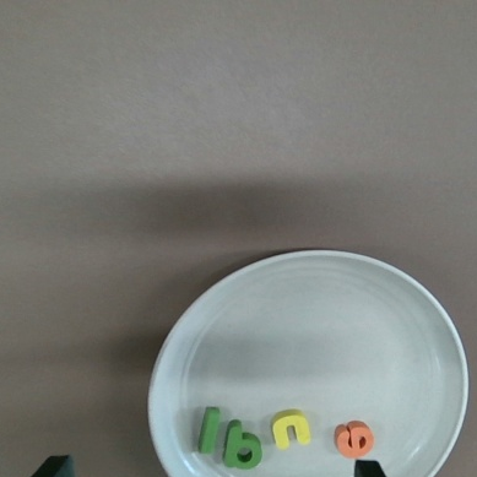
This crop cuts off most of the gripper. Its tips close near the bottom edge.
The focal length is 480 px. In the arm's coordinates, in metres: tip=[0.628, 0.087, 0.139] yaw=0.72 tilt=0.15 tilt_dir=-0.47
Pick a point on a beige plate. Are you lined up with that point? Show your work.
Beige plate: pixel (345, 332)
Where the gripper would land: (217, 337)
Offset right in the picture ≈ 0.082 m
Offset up in the picture ≈ -0.001 m
Picture right, in the arm's axes = (cos(yaw), sin(yaw)) = (cos(0.72), sin(0.72)) = (0.752, 0.659)
Picture up, in the arm's axes = (-sin(yaw), cos(yaw)) = (-0.659, 0.752)
Move = offset right × picture right + offset up × picture up = 0.082 × (0.752, 0.659) + (-0.001) × (-0.659, 0.752) = (0.062, 0.053) m
New position = tip + move = (0.628, 0.087) + (0.062, 0.053) = (0.690, 0.140) m
Distance to move = √(0.062² + 0.053²) = 0.082 m
Lined up (within 0.02 m)? 0.082 ≥ 0.02, so no
